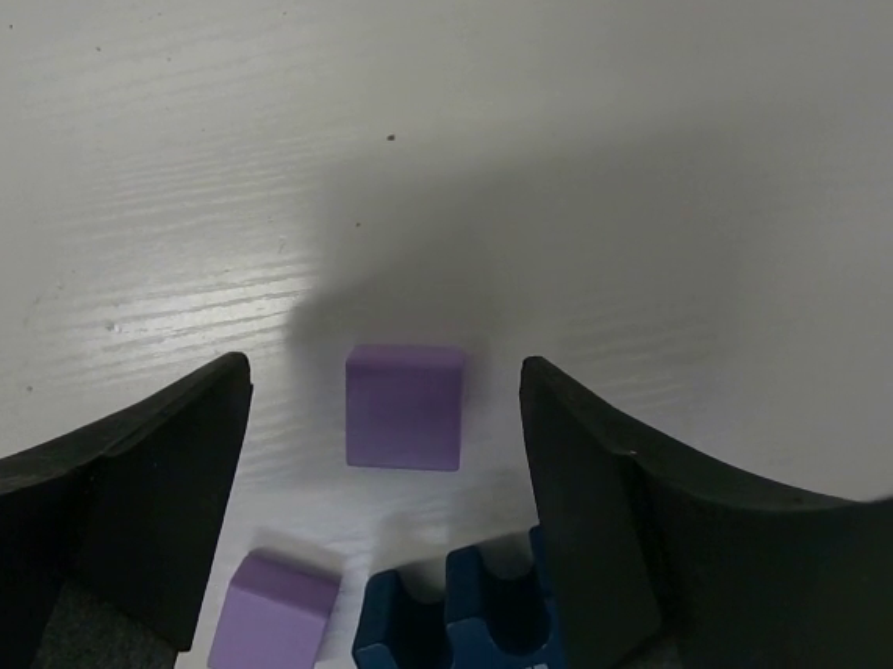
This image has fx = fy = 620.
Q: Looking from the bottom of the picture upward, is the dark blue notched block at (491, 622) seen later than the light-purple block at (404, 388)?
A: no
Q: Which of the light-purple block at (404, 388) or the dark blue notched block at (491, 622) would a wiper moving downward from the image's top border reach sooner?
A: the light-purple block
